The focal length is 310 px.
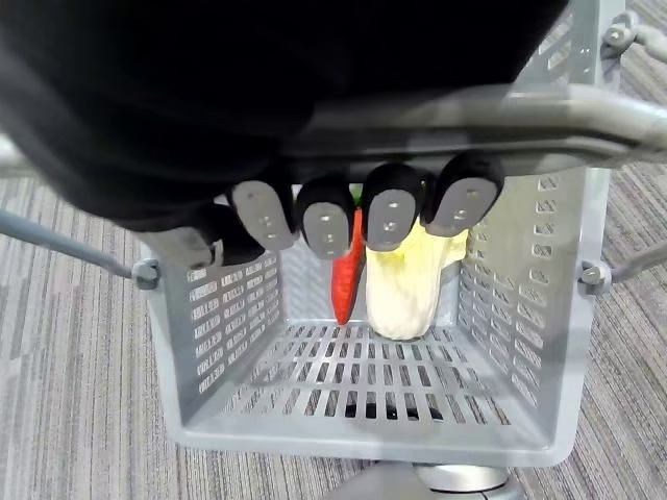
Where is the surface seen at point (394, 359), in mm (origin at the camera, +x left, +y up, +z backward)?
(-68, -96, -309)

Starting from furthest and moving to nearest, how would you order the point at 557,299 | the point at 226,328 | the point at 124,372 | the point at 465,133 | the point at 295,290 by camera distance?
the point at 124,372 → the point at 295,290 → the point at 226,328 → the point at 557,299 → the point at 465,133

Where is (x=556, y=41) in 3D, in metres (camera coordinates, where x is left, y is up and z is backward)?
(-0.140, 0.134, -0.187)

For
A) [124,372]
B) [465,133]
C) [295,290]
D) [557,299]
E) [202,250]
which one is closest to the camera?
[465,133]

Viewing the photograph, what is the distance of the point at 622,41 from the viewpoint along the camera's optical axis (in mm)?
153

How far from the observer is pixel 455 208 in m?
0.09

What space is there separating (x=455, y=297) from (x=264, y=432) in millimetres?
244

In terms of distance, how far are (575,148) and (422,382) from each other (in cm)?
24.3

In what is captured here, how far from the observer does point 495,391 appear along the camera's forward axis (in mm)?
250

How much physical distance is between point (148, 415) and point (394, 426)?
1.747 feet

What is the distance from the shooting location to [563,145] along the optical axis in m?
0.07

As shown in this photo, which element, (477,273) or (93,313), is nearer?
(477,273)

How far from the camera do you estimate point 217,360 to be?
261 millimetres

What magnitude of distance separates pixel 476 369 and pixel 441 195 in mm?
247

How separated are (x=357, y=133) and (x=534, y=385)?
0.796 feet

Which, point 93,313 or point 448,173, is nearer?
point 448,173

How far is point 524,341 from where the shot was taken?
0.23m

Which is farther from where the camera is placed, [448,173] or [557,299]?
[557,299]

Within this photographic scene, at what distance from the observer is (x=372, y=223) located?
0.304ft

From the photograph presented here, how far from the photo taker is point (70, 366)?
2.064ft

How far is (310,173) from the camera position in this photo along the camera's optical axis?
0.275 ft

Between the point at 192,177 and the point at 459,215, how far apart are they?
70 millimetres

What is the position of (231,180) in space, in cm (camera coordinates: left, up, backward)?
(2.1, 1.8, -7.0)
